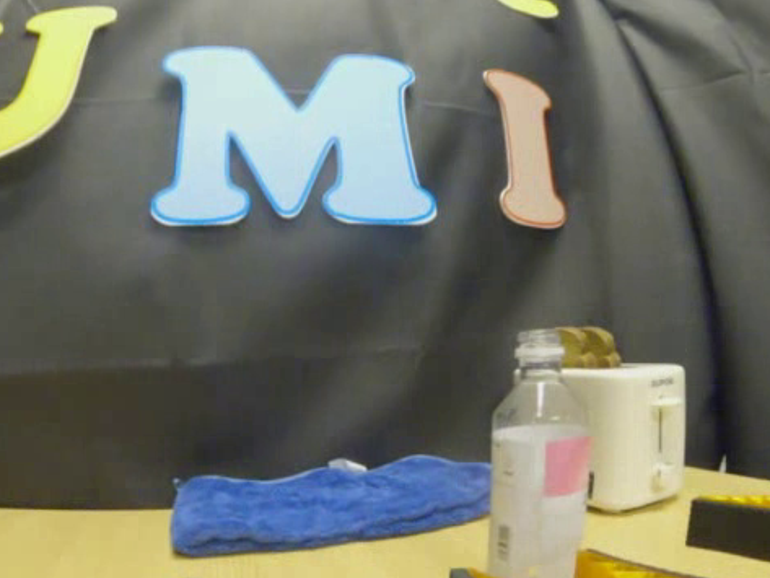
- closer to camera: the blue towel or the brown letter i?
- The blue towel.
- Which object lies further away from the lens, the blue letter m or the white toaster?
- The blue letter m.
